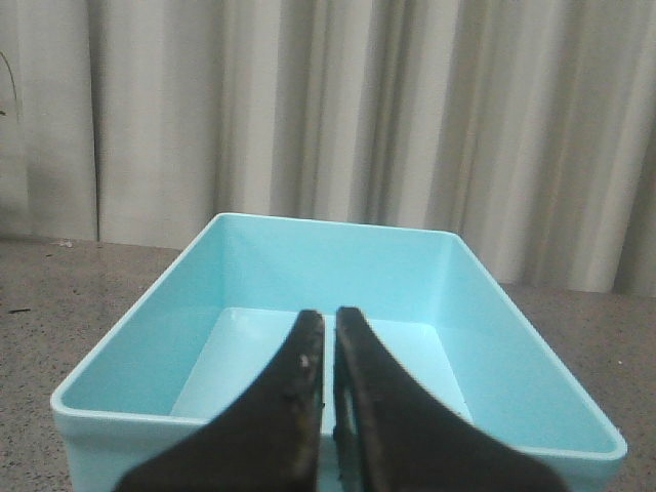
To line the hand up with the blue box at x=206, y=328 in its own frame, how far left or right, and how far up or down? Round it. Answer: left by 10cm and down by 17cm
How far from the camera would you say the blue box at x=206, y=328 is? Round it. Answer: about 45cm
